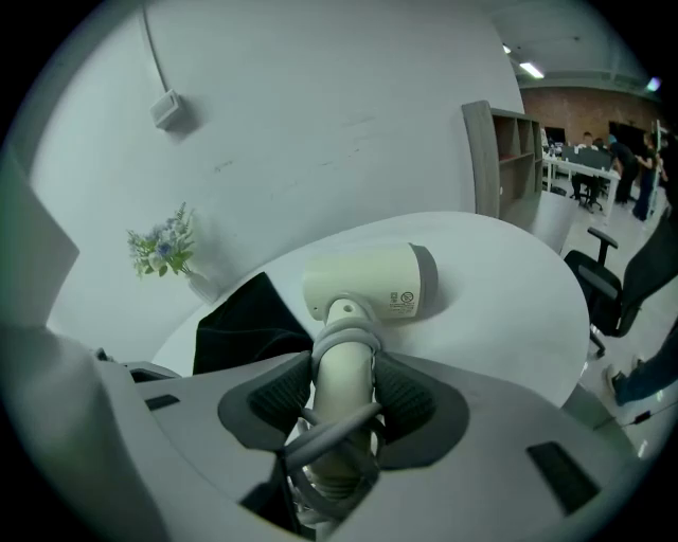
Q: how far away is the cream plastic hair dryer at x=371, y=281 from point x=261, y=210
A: 17.7 inches
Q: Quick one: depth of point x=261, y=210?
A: 17.2 inches
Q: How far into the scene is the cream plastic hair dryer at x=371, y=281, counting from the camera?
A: 5.3 inches
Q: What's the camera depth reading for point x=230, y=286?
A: 19.5 inches
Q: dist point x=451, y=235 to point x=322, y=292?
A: 10.0 inches
